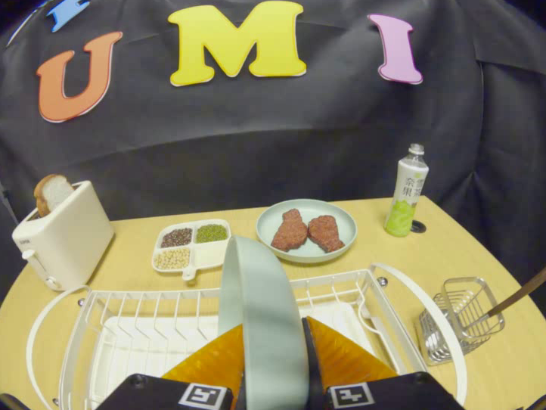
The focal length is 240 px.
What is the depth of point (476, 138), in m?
0.637
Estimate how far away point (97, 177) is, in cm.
56.7
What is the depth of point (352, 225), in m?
0.476
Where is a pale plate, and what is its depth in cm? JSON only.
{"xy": [308, 255], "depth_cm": 39.8}
